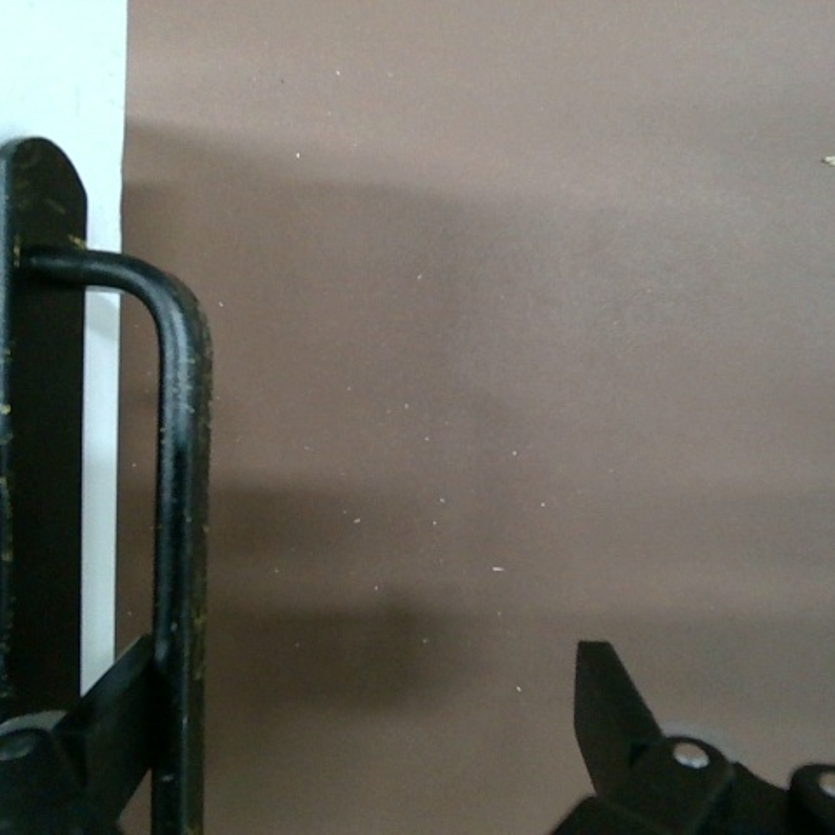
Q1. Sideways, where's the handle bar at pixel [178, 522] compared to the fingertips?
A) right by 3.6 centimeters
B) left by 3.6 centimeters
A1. B

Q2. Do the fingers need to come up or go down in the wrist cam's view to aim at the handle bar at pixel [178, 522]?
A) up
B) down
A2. A

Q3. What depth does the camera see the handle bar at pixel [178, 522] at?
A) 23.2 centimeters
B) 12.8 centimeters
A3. B

